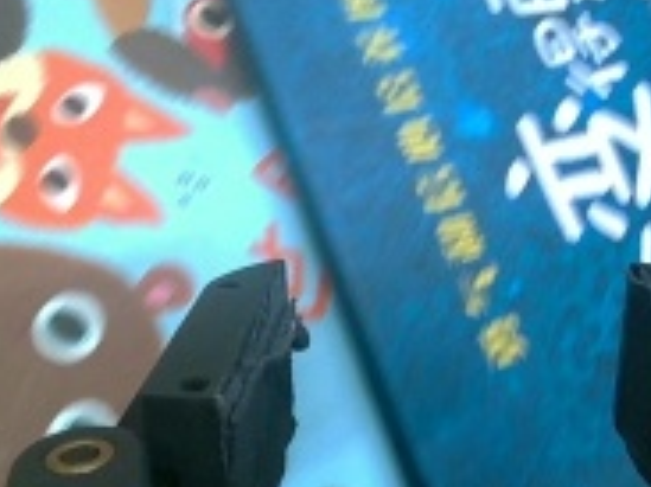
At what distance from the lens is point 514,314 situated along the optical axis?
126 mm

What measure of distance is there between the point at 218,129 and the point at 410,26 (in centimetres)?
4.2

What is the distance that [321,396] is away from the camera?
12.1 centimetres

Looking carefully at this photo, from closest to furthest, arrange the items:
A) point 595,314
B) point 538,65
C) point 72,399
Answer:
point 72,399 < point 595,314 < point 538,65

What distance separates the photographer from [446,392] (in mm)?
117

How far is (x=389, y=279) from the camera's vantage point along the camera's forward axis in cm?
12.6

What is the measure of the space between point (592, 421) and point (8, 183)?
0.10 metres

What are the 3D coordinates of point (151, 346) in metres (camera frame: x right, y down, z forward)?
(-0.026, 0.015, 0.116)

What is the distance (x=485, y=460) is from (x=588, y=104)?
8.0 centimetres

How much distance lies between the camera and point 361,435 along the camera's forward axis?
0.12 m

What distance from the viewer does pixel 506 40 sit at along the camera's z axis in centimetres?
15.4

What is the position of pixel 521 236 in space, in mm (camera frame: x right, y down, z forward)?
(34, -1, 134)

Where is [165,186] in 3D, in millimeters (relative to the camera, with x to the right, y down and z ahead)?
(-25, -9, 126)

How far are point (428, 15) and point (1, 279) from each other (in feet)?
0.29

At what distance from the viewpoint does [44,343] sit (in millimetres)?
112

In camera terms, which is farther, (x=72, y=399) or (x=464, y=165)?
(x=464, y=165)

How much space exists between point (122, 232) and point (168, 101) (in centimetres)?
2.5

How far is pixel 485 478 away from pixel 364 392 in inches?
0.93

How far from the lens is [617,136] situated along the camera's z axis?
0.15 metres

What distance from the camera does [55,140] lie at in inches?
4.86

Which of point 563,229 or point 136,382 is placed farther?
point 563,229

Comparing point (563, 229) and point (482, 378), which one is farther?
point (563, 229)

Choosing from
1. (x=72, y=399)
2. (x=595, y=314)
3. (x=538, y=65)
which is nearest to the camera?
(x=72, y=399)
